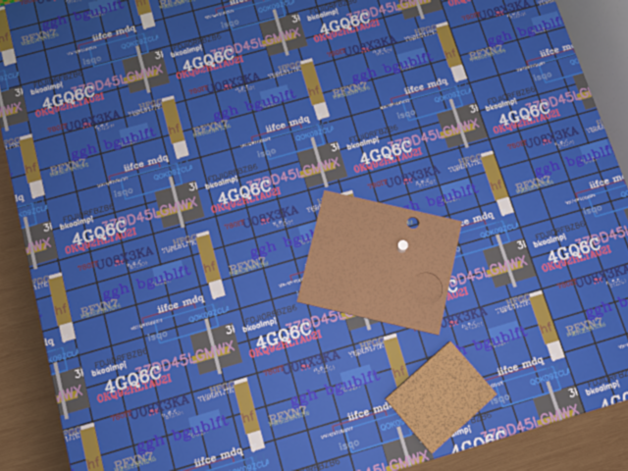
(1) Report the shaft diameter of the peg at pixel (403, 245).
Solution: 1.4 centimetres.
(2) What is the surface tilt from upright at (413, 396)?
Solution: 90°.
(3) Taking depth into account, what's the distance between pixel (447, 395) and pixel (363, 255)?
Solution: 23.8 centimetres.
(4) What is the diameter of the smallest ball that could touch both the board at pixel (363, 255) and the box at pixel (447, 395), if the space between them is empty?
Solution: 1.6 centimetres.
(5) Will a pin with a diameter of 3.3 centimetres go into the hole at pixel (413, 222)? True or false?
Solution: False.
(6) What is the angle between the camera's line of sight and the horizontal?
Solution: 78°.
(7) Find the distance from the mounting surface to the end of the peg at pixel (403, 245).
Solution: 2.5 centimetres.
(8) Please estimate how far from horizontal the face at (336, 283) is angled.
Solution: 0°.
